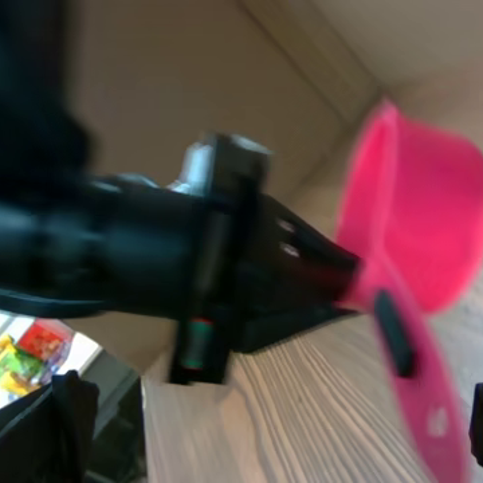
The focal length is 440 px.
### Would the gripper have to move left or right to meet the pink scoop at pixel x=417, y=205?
Right

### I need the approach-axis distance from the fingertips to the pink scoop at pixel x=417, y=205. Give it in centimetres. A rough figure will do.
8 cm

